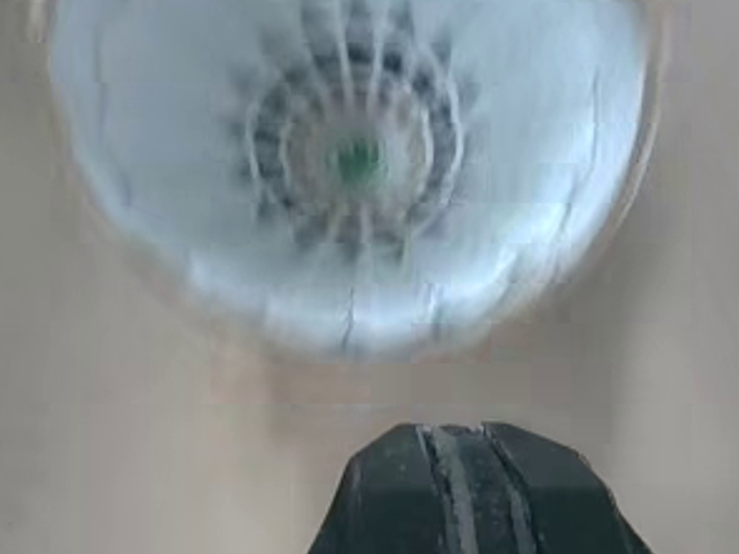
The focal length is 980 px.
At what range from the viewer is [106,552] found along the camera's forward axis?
0.213 metres

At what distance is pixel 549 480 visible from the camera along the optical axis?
75 millimetres

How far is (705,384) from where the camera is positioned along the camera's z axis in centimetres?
27.0

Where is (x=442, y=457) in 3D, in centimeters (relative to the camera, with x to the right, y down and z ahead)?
(0.6, 1.5, 8.0)

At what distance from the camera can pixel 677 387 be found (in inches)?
10.51

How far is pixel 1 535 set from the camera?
211 mm

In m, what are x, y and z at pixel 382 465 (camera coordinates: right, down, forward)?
(0.001, 0.015, 0.079)

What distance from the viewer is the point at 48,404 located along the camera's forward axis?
0.743 feet

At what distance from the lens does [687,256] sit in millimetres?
289

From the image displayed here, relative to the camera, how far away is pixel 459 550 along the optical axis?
69mm

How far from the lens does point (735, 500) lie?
0.835 ft

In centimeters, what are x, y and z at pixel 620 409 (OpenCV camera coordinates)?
(6.6, 3.5, 25.9)
